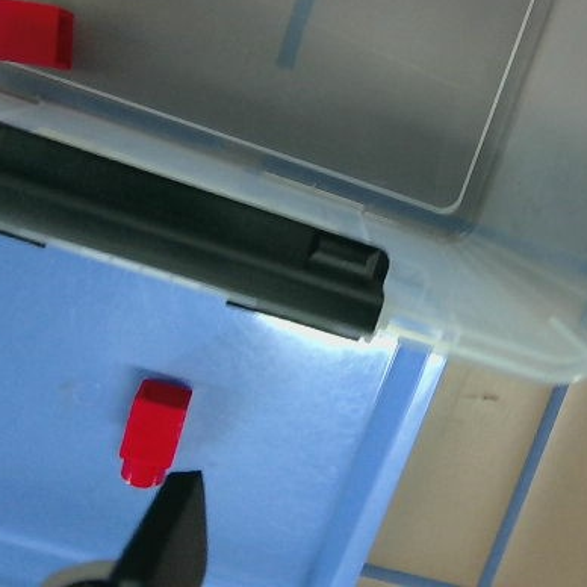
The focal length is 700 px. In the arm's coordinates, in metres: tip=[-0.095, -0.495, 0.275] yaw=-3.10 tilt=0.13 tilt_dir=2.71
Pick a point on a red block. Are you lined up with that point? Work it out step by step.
Red block: pixel (18, 31)
Where the gripper would land: (368, 339)
Gap right in the picture ≈ -0.161 m
Gap up in the picture ≈ 0.126 m
Picture right, in the arm's axes = (cos(yaw), sin(yaw)) = (cos(-3.10), sin(-3.10)) = (-0.999, -0.042)
Picture up, in the arm's axes = (-sin(yaw), cos(yaw)) = (0.042, -0.999)
Move = gap right × picture right + gap up × picture up = -0.161 × (-0.999, -0.042) + 0.126 × (0.042, -0.999) = (0.166, -0.119) m
Target = tip + move = (-0.095, -0.495) + (0.166, -0.119) = (0.071, -0.614) m
Length of the move = √(0.166² + (-0.119)²) = 0.204 m
Lined up (within 0.02 m)? 0.204 ≥ 0.02, so no
